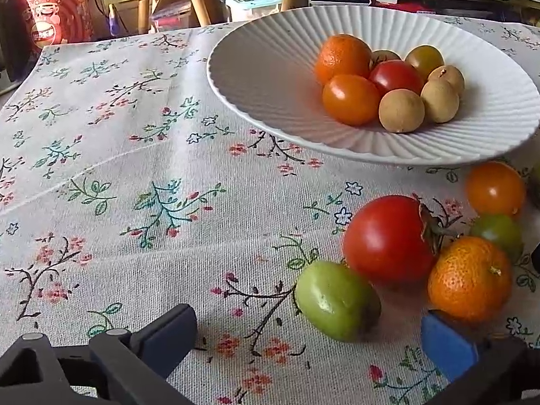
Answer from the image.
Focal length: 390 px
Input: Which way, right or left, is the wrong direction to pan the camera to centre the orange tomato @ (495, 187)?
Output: Left
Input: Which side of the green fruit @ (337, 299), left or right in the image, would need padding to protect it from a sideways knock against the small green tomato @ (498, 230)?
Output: Right
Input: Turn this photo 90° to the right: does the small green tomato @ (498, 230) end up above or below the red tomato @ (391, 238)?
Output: Below
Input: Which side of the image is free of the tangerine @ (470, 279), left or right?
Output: Left
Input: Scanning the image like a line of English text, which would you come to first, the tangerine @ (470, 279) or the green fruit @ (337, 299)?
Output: The green fruit
